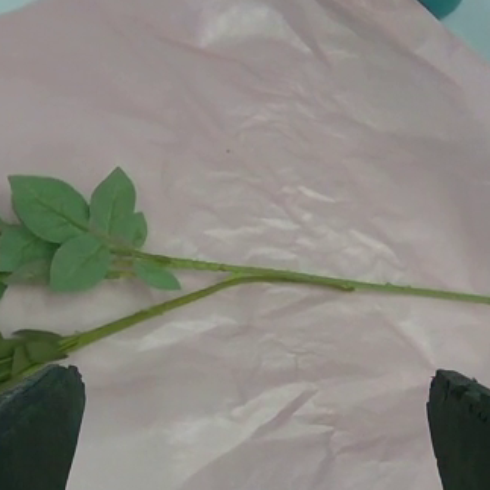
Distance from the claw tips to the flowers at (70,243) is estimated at 25 cm.
